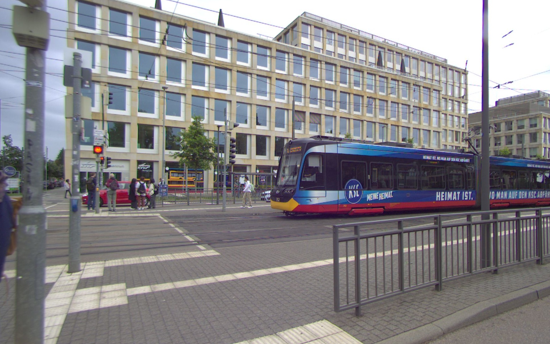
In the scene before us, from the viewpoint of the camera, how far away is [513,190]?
792 inches

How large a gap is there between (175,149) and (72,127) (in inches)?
382

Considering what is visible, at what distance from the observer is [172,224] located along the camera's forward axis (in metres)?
10.7

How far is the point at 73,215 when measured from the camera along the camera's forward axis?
13207 mm

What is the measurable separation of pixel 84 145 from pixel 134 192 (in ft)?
61.7

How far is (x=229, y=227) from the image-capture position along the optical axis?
10.1 meters

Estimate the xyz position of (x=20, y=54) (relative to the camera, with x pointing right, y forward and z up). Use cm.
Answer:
(-169, 209, 75)

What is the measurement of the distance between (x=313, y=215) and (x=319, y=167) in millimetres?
2082

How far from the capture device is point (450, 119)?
7660cm

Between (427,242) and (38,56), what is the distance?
764 centimetres

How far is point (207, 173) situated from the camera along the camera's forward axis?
35964mm

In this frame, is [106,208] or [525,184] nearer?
[106,208]

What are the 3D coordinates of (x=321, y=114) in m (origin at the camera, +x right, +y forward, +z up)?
(6.69, 43.91, 7.88)

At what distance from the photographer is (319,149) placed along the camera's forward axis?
42.5 feet

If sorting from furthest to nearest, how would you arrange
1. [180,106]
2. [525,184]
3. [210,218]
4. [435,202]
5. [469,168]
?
[180,106]
[525,184]
[469,168]
[435,202]
[210,218]

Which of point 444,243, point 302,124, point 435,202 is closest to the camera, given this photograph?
point 444,243

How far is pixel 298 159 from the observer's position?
13.4 meters

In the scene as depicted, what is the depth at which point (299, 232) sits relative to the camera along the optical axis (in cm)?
915

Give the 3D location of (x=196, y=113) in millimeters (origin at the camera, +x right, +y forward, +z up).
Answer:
(-7359, 29093, 5281)

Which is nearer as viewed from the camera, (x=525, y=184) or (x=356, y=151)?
(x=356, y=151)

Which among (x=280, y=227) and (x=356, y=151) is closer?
(x=280, y=227)

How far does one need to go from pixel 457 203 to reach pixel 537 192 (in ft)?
32.4

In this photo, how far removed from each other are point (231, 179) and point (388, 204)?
25.4 meters
